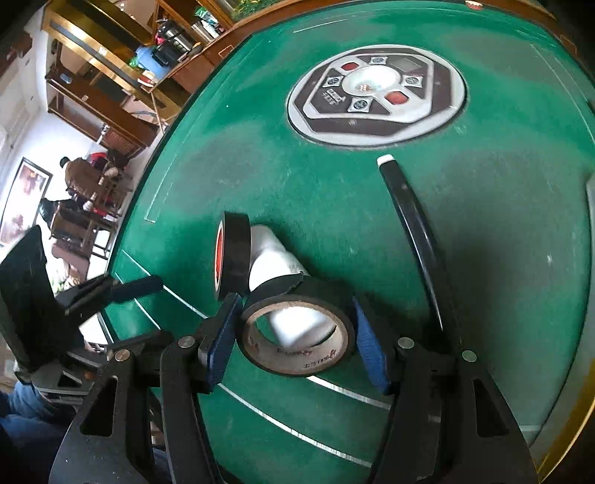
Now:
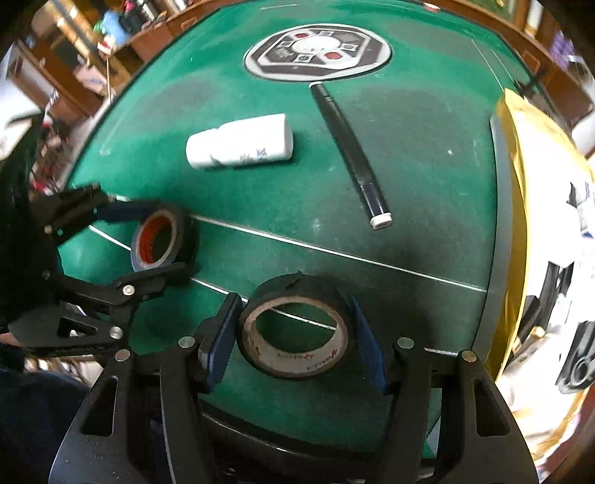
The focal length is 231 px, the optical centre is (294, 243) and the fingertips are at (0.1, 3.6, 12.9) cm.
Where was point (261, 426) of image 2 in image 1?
out of view
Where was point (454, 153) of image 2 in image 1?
[553, 260]
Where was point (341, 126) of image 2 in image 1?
[424, 239]
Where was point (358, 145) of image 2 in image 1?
[443, 263]
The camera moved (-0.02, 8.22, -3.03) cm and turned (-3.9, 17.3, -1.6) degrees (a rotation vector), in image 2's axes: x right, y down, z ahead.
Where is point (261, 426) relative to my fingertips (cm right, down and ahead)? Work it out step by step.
Same point in image 1: out of view, so can't triangulate
Depth ~ 11.8 cm
Right of the camera ~ -2.2 cm
Down from the camera ~ 12.3 cm
Offset = (right, down, depth) - fingertips = (-2.2, 12.3, 11.8) - (0.1, 3.6, 12.9) = (-2.3, 8.7, -1.1) cm
Would closing now pinch that exact spot? no
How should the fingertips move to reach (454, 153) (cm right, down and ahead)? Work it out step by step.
Same point in image 1: (553, 260)
Lens distortion: too large to triangulate
Depth ~ 14.4 cm
Right of the camera ~ 13.0 cm
Down from the camera ~ -7.4 cm
Offset = (right, down, depth) - fingertips = (13.0, -7.4, 14.4) - (0.1, 3.6, 12.9) = (12.9, -11.0, 1.5) cm
Would closing now pinch that exact spot? no
